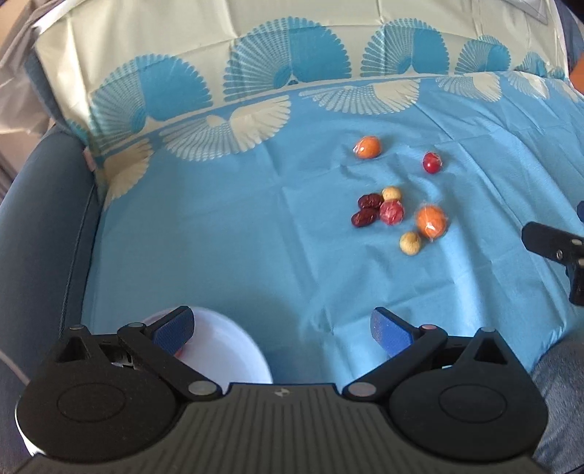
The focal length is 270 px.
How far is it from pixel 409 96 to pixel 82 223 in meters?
0.69

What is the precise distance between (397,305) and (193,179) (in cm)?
36.5

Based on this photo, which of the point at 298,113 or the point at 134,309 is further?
the point at 298,113

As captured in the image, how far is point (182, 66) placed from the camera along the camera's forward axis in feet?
1.37

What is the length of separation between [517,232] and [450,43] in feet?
1.77

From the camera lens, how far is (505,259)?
26.4 cm

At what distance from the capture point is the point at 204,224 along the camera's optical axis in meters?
0.38

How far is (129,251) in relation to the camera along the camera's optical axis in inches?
14.40

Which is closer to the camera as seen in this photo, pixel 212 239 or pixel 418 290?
pixel 418 290

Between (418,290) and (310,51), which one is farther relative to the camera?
(310,51)

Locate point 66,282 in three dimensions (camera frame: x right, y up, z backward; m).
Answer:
(-0.331, -0.058, -0.312)

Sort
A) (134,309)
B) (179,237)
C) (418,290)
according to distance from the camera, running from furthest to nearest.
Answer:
(179,237), (134,309), (418,290)

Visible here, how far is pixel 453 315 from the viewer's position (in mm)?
246

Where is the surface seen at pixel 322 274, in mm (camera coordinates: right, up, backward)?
(43, -34, -307)

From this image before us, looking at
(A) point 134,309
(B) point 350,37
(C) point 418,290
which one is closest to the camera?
(C) point 418,290

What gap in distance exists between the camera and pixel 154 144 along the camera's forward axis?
500mm

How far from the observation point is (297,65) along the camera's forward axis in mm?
472

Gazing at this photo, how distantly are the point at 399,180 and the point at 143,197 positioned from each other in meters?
0.42

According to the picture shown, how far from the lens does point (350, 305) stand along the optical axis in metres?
0.28

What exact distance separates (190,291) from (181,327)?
8.26 inches

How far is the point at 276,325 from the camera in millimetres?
282

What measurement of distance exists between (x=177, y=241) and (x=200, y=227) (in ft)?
0.13

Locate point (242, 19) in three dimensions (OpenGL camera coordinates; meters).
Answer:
(-0.080, 0.425, -0.380)
